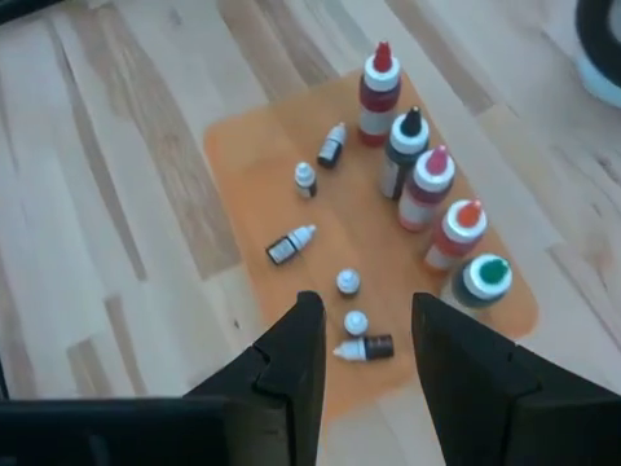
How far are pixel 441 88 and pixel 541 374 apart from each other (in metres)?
0.423

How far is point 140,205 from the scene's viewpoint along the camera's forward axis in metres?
0.416

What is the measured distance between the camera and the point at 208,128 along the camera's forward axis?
1.439ft

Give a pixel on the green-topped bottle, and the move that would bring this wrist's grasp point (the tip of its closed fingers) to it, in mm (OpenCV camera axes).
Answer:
(485,277), offset (99, 10, 162)

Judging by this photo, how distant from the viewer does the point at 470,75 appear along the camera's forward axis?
1.435 ft

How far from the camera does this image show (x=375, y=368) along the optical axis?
34.7 cm

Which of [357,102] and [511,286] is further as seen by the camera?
[357,102]

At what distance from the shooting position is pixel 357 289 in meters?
0.370

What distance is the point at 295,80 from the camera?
452 mm

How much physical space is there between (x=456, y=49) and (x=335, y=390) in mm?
371

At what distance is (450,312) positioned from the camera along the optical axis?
9.0cm

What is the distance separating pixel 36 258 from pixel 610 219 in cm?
53.7

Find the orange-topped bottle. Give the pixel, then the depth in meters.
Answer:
[463, 231], 0.279 meters

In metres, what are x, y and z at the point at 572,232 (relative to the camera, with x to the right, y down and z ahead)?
(0.240, -0.001, 0.373)

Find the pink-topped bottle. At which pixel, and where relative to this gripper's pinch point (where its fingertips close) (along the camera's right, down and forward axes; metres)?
(431, 183), offset (0.071, -0.055, 0.187)

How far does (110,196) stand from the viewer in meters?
0.422

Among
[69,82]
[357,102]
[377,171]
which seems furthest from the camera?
[69,82]

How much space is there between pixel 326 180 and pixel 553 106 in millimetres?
244

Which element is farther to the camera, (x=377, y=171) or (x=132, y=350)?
(x=377, y=171)

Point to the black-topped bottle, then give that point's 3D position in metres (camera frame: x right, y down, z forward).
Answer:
(408, 144), at (0.072, -0.065, 0.307)

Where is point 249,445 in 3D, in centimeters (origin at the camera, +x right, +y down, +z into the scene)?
(-0.6, 2.1, 4.1)

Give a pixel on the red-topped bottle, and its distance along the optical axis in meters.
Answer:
(379,83), 0.330 meters
